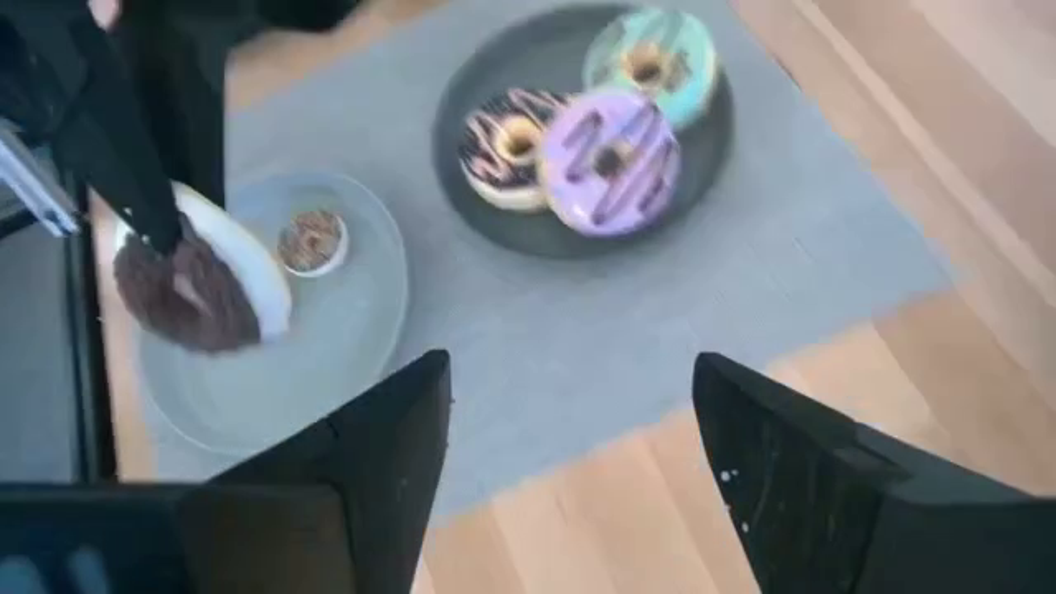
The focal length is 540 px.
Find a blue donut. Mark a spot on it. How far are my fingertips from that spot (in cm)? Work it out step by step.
Where the fingertips would meet: pixel (580, 383), depth: about 10.9 cm
Blue donut: pixel (650, 55), depth: about 33.2 cm
Forward = object depth - fingertip depth = 33.2 - 10.9 = 22.3 cm
Right of the fingertips: about 6.6 cm
Down from the fingertips: about -16.6 cm
Total distance = sqrt(forward^2 + right^2 + down^2) = sqrt(22.3^2 + 6.6^2 + (-16.6)^2) = 28.6 cm
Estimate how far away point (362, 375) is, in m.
0.34
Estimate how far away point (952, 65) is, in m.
0.33
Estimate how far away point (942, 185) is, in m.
0.31
